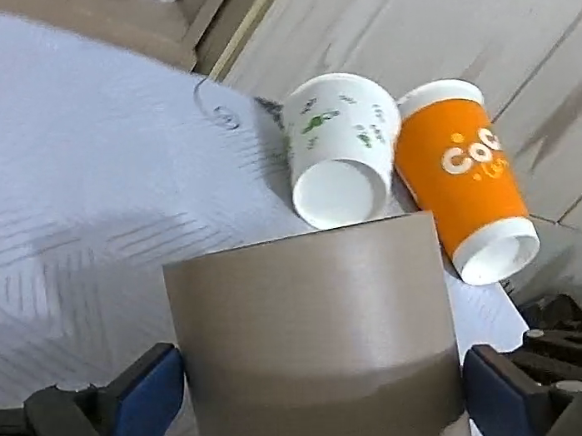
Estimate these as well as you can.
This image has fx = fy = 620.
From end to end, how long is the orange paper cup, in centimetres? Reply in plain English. Roughly 15.2 centimetres at its longest.
